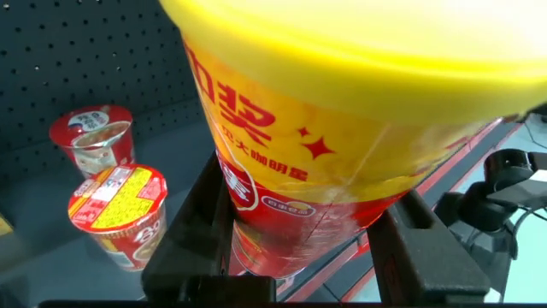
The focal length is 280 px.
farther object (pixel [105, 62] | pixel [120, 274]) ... pixel [105, 62]
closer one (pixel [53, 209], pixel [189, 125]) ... pixel [53, 209]
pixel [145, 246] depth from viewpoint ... 30 cm
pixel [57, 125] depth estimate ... 36 cm
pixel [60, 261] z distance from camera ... 33 cm
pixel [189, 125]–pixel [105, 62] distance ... 19 cm
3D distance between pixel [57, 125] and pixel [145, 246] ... 21 cm
